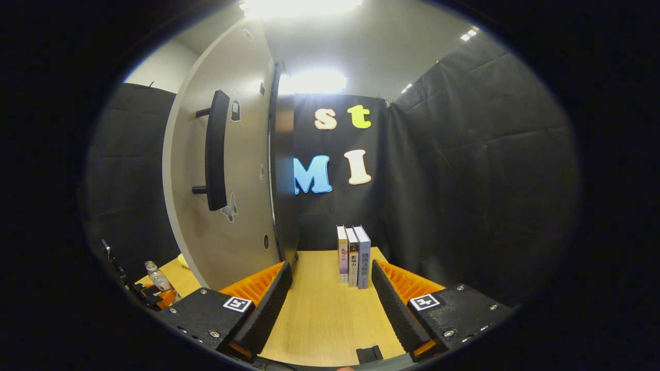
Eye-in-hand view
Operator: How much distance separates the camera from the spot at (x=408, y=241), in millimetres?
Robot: Maybe 862 mm.
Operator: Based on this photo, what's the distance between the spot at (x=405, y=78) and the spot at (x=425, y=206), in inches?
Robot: It comes to 105.4 in.
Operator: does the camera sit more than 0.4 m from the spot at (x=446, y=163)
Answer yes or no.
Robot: yes
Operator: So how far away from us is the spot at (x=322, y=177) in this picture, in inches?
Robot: Depth: 44.6 in.
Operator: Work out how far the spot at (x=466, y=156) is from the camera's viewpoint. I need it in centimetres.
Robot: I'd estimate 50.2 cm.
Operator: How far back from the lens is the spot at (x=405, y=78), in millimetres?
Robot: That's 1999 mm.
